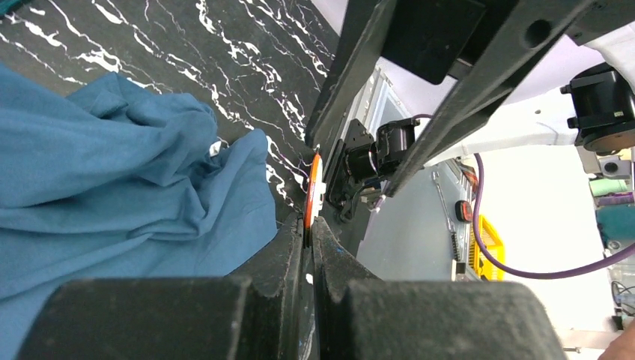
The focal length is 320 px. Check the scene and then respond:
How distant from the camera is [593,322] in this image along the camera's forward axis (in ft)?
5.539

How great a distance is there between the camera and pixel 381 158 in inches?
20.43

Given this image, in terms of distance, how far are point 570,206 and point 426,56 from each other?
249.7 cm

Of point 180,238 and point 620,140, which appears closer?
point 180,238

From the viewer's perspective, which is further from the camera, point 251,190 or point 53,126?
point 251,190

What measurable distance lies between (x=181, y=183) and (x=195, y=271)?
10.3 cm

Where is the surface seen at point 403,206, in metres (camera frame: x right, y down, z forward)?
(0.204, 0.052, 0.721)

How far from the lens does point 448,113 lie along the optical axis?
129 mm

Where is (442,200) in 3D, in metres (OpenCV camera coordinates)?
(0.355, 0.047, 0.873)

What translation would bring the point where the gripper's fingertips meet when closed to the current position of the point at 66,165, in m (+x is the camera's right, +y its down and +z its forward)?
(-0.177, -0.031, 0.085)

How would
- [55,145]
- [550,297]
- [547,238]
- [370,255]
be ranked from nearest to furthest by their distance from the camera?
[55,145] → [370,255] → [550,297] → [547,238]

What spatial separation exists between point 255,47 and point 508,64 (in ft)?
1.458

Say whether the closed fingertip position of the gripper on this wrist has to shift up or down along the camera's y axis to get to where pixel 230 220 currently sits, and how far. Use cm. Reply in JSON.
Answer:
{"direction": "down", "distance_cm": 2.9}

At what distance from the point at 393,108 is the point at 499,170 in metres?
1.539

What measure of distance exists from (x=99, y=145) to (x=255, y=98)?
267mm

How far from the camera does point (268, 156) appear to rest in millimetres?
476

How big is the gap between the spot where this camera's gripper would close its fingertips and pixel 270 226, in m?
0.308

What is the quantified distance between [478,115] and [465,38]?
39 mm

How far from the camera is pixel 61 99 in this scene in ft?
0.896

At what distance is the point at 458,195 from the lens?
37.90 inches

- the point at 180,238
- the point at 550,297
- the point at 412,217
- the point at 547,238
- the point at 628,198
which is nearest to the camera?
the point at 180,238

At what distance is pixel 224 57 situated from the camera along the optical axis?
1.488 feet

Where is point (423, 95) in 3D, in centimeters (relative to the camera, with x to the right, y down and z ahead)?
(27.2, -21.3, 78.6)

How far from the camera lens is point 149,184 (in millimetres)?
316

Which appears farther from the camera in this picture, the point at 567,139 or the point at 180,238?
the point at 567,139

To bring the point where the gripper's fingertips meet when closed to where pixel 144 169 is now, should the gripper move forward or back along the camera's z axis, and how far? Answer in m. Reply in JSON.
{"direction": "forward", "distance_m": 0.130}

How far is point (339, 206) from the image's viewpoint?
1.837ft
